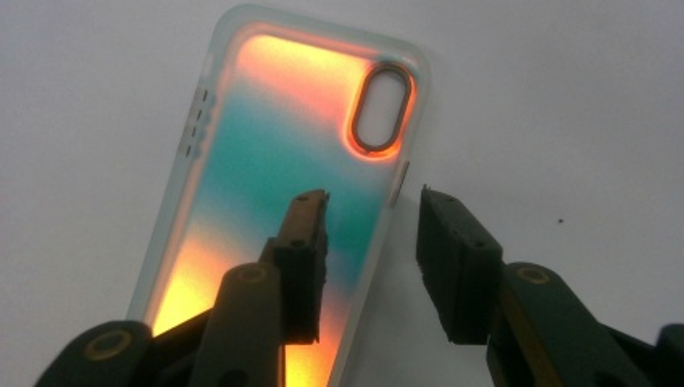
From where this photo was taken, how far away is the case near (266, 162)? No need to be exact.
Answer:
approximately 13 cm
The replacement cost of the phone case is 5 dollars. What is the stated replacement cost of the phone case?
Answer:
5 dollars
distance pixel (446, 152) and the case near (266, 162)
No need to be exact.
Answer:
approximately 6 cm
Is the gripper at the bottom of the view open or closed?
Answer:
It is open.
I want to know how far pixel (446, 152) is from the camera. No need to be exact.
Answer:
approximately 13 cm
I'd like to know the distance between pixel (546, 199) and pixel (170, 258). No need to be exact.
Answer:
approximately 14 cm
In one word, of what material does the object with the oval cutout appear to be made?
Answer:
Plastic
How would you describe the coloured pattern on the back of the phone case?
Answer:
It has a smooth gradient that blends from glowing orange and yellow at the ends to teal in the middle.
